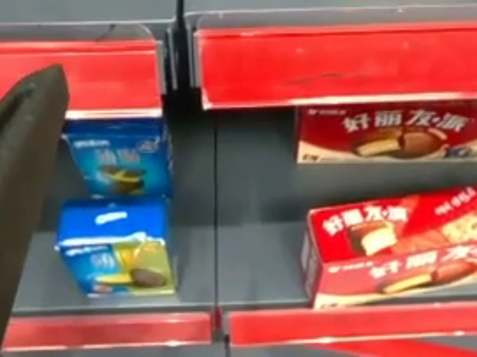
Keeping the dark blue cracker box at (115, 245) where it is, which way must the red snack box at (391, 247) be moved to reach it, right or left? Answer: left
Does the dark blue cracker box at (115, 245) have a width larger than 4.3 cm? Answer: yes
